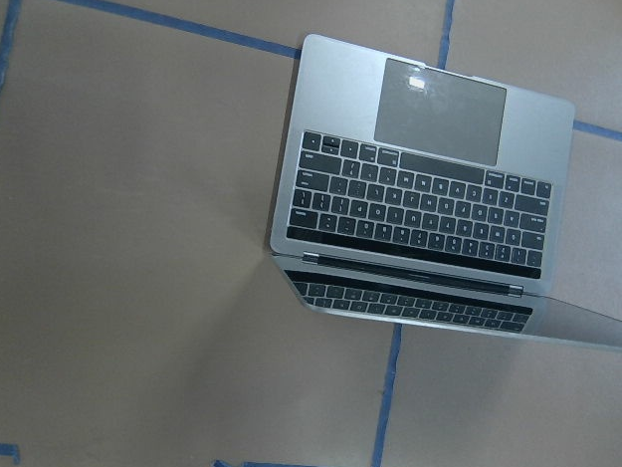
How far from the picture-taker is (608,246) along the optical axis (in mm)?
521

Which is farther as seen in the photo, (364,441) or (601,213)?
(601,213)

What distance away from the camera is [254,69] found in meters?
0.44

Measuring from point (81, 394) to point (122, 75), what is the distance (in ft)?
0.94

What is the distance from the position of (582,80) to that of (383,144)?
254mm

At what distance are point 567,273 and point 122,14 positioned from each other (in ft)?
1.71

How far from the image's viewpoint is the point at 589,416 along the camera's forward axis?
512 mm

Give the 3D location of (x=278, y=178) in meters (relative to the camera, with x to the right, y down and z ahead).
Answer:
(-0.032, -0.053, 0.446)

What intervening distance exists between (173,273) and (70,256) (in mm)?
89

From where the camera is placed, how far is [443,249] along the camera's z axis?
471 mm

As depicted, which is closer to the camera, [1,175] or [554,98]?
[1,175]

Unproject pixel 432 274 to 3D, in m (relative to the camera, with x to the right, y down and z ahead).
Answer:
(0.123, 0.041, 0.470)

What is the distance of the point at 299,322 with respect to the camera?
447 millimetres

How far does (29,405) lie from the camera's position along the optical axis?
15.63 inches

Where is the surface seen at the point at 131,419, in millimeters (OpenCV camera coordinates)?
(-161, 167, 414)

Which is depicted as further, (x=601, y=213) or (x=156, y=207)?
(x=601, y=213)

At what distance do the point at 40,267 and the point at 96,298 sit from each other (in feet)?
0.17

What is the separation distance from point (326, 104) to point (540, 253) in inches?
10.87

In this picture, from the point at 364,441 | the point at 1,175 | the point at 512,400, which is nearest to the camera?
the point at 1,175

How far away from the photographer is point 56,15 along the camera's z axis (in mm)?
408

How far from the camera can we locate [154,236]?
422 mm

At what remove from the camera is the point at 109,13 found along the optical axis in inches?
16.45

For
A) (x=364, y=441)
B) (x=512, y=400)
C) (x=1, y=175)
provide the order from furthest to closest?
(x=512, y=400), (x=364, y=441), (x=1, y=175)
